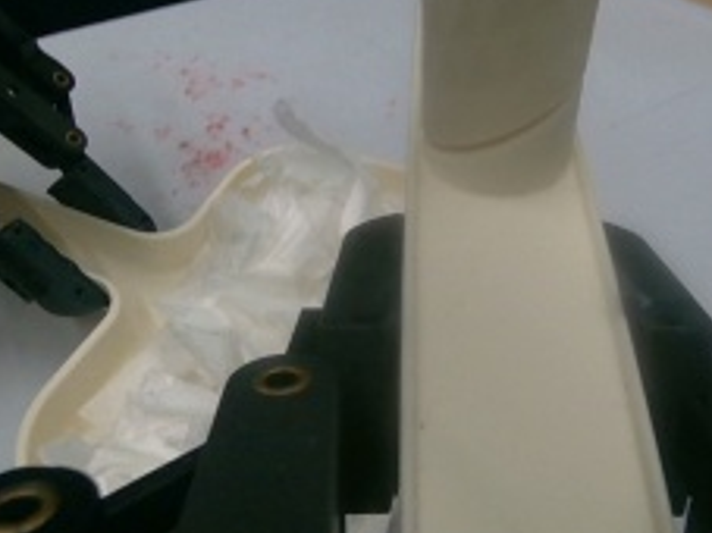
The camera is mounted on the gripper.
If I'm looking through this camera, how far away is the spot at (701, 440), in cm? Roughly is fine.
7 cm from the camera.
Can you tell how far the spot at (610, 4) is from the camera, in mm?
Somewhere near 423 mm.
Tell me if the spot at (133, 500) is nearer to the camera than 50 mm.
No.
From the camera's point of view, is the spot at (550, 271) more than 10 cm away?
No.
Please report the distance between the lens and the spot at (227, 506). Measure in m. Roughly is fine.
0.06 m from the camera.
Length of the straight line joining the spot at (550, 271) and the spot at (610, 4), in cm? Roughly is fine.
The distance is about 40 cm.
